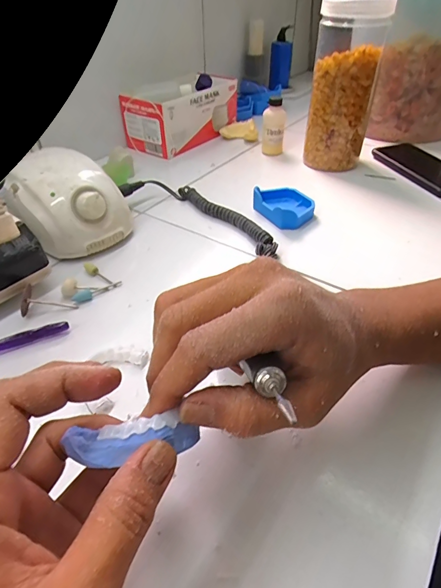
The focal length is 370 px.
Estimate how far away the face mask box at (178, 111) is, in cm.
65.4
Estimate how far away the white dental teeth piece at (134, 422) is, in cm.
17.5
